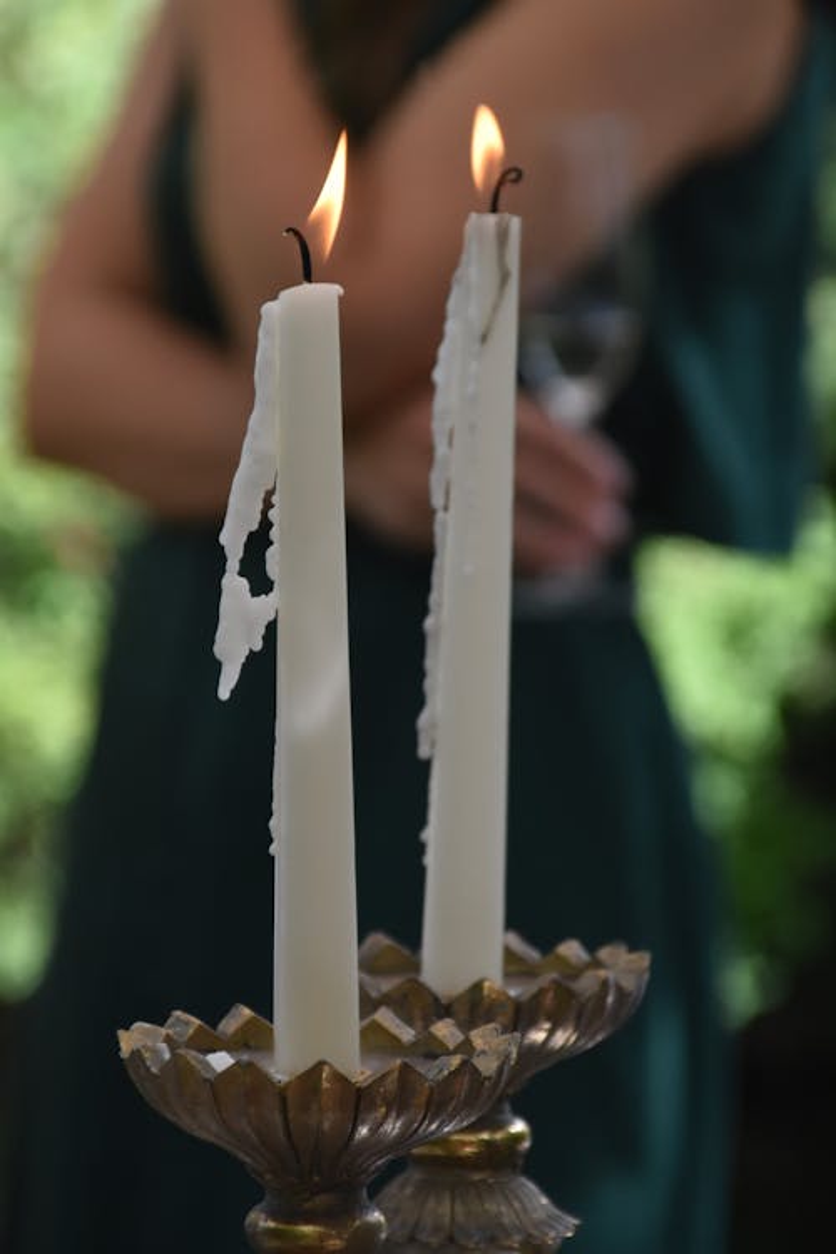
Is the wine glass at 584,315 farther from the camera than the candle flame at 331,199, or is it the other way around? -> the wine glass
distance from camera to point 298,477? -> 3.1 ft
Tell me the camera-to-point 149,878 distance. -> 6.2 ft
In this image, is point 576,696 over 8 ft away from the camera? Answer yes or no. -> no
